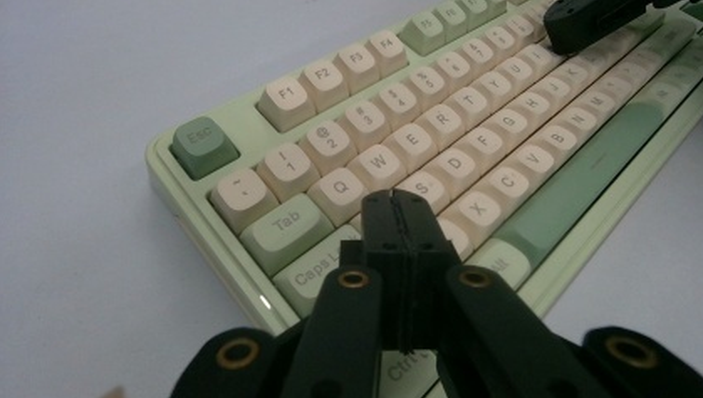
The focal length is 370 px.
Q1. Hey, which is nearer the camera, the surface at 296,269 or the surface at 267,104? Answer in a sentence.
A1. For the surface at 296,269 versus the surface at 267,104, closer to the camera is the surface at 296,269.

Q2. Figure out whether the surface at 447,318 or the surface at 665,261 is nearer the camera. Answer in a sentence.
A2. The nearer to the camera, of the surface at 665,261 and the surface at 447,318, is the surface at 447,318.

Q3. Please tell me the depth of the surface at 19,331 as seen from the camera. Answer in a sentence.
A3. Measured from the camera, the surface at 19,331 is 4.9in away.

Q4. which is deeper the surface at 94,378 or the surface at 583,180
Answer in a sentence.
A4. As for the surface at 94,378 and the surface at 583,180, the farther away is the surface at 583,180.

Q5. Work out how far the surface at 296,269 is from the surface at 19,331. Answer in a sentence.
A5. The segment joining the surface at 296,269 and the surface at 19,331 has a length of 4.0in.

